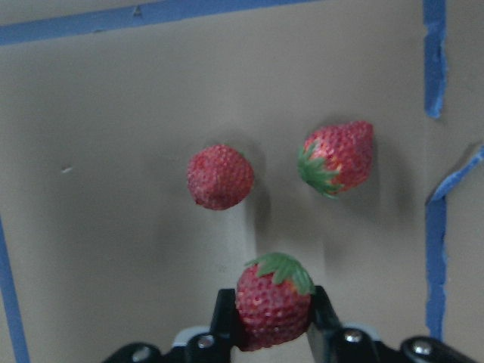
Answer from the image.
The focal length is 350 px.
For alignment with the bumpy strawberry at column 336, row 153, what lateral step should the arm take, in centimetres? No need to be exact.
Right by 3cm.
